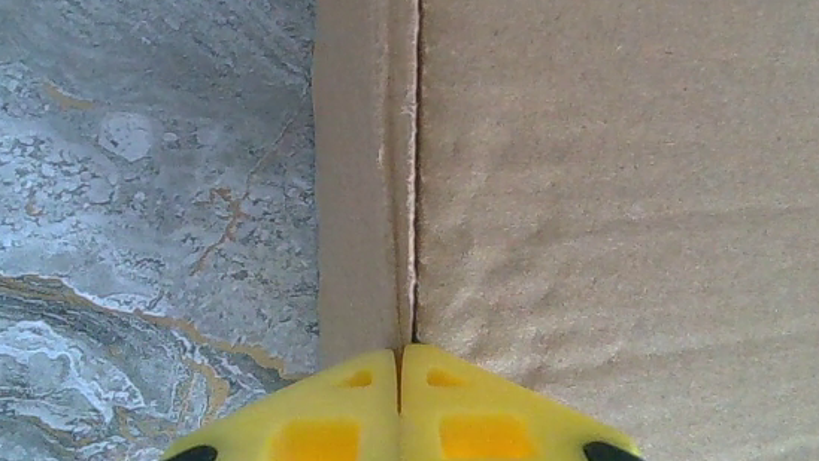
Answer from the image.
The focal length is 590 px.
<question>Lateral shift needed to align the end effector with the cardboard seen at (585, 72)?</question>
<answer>right 45 millimetres</answer>
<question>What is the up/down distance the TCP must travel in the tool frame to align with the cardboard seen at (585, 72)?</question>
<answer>up 31 millimetres</answer>
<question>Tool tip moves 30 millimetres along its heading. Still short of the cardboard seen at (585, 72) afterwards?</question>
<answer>yes</answer>
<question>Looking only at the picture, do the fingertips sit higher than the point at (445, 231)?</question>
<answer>no</answer>
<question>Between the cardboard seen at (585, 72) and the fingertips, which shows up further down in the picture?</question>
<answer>the fingertips</answer>
